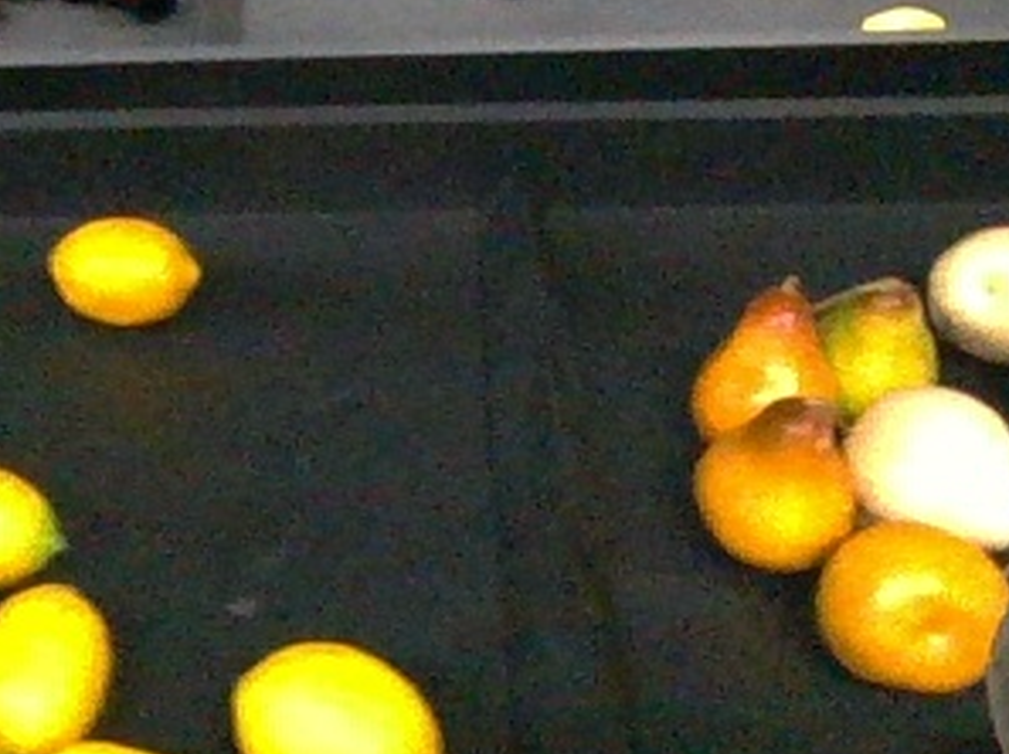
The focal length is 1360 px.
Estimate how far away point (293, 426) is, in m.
0.75
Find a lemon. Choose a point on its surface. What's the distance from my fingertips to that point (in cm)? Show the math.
Where the fingertips would meet: at (429, 633), depth ≈ 10.0 cm
Lemon: at (338, 735), depth ≈ 51.0 cm
Forward = object depth - fingertip depth = 51.0 - 10.0 = 41.0 cm
Right of the fingertips ≈ -0.2 cm
Down from the fingertips ≈ 13.1 cm
Straight-line distance = sqrt(forward^2 + right^2 + down^2) = sqrt(41.0^2 + (-0.2)^2 + 13.1^2) = 43.0 cm
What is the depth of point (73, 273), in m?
0.81
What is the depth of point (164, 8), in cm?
126.2
